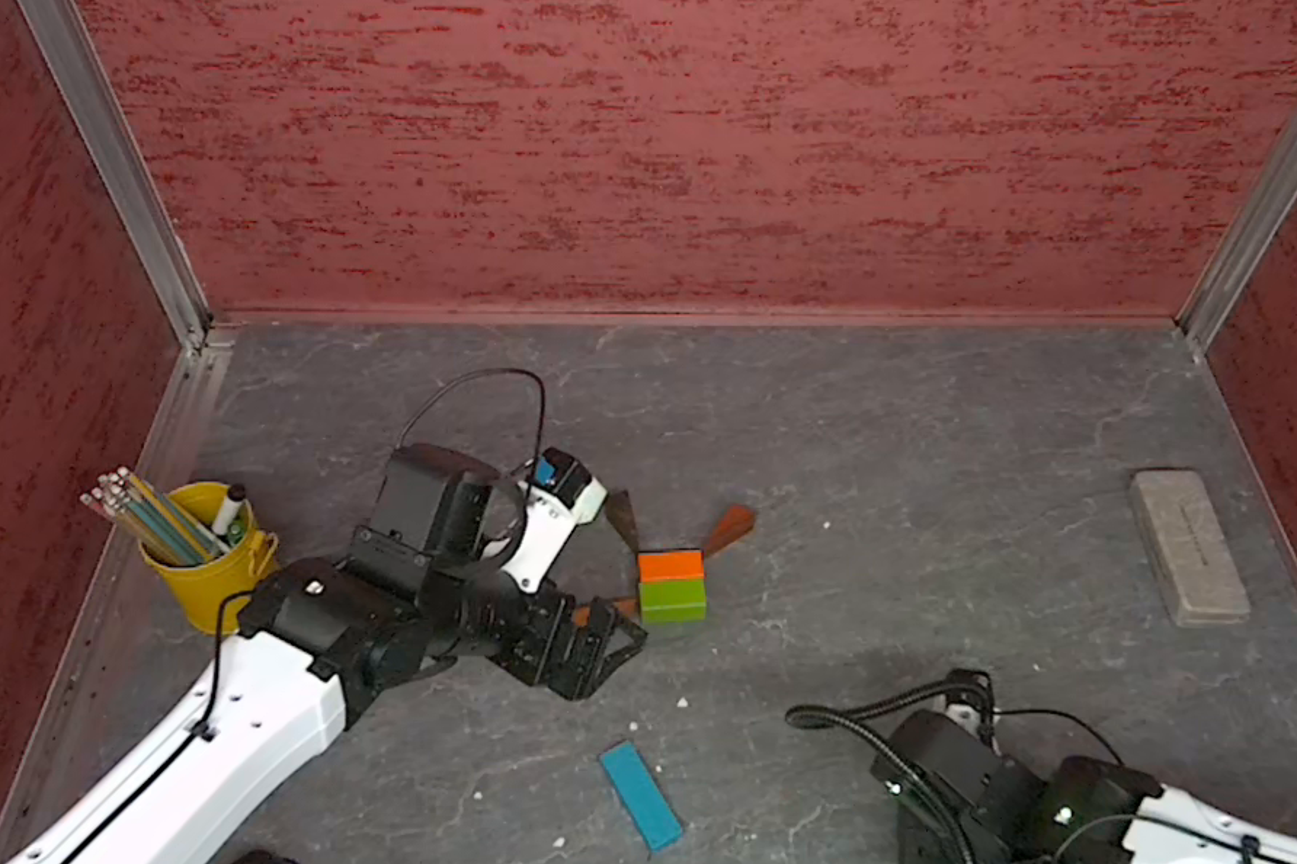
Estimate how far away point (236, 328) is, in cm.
124.9
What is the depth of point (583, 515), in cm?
71.6
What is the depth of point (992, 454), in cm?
112.1
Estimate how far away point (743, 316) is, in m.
1.253
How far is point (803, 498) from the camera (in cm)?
107.6
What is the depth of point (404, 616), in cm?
57.3
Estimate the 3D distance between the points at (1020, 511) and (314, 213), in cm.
81.3
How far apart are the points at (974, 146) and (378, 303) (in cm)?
69.3
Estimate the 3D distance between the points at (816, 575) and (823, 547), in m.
0.033
